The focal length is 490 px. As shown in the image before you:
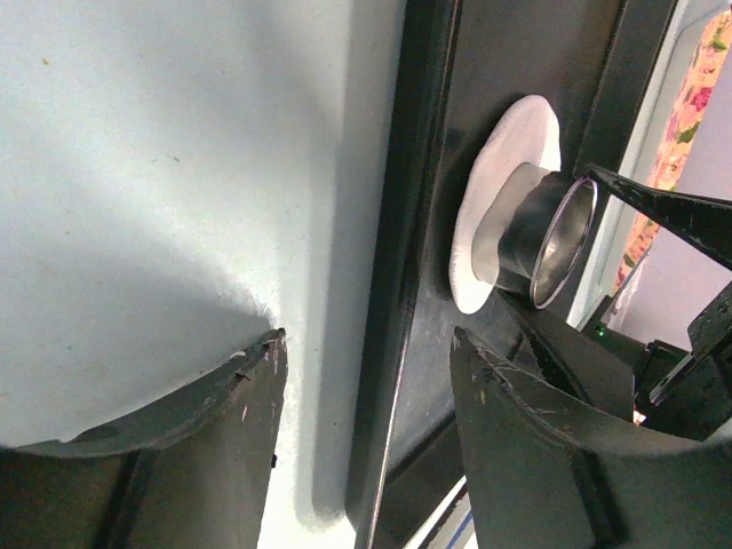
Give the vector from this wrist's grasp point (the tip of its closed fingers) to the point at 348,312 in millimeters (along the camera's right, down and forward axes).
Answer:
(-5, -6, 27)

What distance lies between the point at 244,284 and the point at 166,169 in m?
0.039

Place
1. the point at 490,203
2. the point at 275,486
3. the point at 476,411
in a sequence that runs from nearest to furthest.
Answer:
the point at 476,411 < the point at 275,486 < the point at 490,203

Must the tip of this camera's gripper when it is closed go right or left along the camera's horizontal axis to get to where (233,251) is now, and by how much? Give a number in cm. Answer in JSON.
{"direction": "left", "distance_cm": 3.2}

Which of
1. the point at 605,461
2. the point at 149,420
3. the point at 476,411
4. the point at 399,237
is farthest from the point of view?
the point at 399,237

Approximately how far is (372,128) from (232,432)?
0.318 ft

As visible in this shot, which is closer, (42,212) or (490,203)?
(42,212)

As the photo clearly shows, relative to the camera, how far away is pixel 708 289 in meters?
0.796

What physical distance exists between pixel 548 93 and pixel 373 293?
5.55 inches

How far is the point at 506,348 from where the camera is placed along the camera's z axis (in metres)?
0.358

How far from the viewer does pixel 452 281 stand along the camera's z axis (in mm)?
226

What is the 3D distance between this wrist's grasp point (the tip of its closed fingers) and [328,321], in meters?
0.023

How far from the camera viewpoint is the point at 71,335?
0.099m

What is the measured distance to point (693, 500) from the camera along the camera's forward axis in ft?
0.131

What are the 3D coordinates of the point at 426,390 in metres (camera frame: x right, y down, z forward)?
(0.032, 0.062, 0.265)

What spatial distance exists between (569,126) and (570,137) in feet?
0.036

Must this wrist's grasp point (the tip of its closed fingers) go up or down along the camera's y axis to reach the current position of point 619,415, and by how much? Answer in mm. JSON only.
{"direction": "down", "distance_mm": 37}

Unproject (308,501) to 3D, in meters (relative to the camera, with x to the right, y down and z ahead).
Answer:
(-0.024, 0.096, 0.208)

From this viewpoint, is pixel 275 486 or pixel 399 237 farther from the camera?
pixel 275 486

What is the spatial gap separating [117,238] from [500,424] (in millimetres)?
82

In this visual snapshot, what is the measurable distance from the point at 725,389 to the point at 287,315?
148 mm

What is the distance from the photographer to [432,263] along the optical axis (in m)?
0.211

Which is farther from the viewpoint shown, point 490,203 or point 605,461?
point 490,203

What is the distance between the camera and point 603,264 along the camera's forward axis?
0.562m

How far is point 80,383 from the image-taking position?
105 millimetres

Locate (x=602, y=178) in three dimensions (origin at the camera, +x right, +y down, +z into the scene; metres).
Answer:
(0.105, -0.042, 0.217)

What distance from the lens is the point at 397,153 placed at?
0.155m
